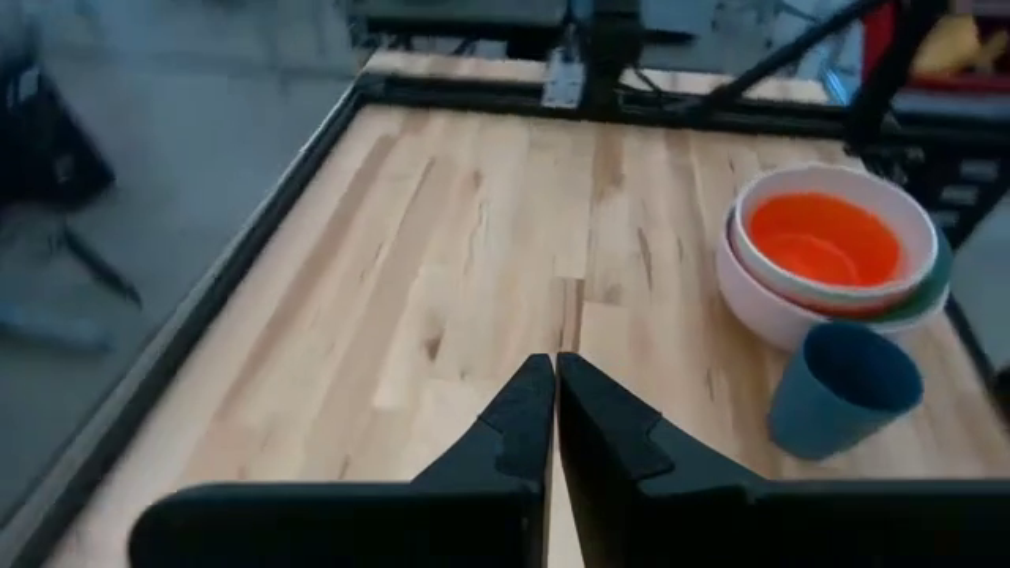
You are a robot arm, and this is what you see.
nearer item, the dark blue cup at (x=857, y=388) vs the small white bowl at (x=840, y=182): the dark blue cup
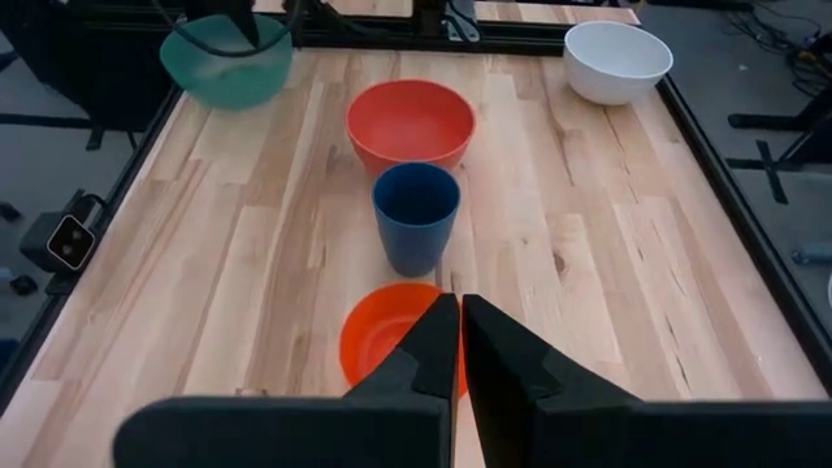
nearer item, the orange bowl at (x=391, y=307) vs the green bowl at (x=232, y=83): the orange bowl
